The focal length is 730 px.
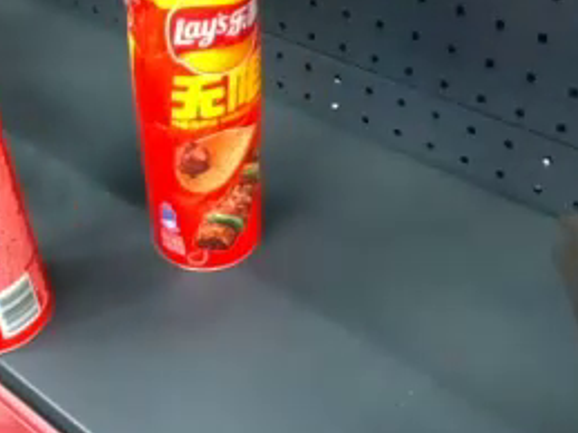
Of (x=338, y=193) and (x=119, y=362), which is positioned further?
(x=338, y=193)

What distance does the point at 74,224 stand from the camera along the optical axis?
46.1cm

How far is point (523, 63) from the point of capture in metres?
0.44

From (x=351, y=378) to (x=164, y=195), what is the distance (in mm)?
138

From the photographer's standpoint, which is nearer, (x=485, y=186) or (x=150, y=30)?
(x=150, y=30)

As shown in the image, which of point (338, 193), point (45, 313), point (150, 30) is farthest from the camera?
point (338, 193)

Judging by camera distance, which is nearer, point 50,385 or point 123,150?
point 50,385

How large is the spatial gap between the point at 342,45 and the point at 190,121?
0.630 ft

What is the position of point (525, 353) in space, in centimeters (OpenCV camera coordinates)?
(12.4, 7.4, 40.1)

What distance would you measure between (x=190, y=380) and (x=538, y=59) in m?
0.26

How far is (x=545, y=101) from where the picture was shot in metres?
0.45

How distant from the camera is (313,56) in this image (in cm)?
52.5

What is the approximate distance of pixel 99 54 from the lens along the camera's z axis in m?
0.62

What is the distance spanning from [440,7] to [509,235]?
0.14m

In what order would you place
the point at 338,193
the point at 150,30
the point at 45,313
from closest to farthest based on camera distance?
the point at 150,30 → the point at 45,313 → the point at 338,193

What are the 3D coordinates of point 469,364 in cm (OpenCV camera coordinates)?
(9.4, 7.9, 39.3)

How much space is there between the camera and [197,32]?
31.7cm

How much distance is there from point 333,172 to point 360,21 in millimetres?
100

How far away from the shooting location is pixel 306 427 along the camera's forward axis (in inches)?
14.11

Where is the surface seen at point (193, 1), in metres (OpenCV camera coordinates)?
(-0.040, -0.089, 0.307)

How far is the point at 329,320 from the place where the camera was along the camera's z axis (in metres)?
0.41

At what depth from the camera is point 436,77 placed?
0.48m

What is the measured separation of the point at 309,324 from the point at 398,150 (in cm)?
17.2
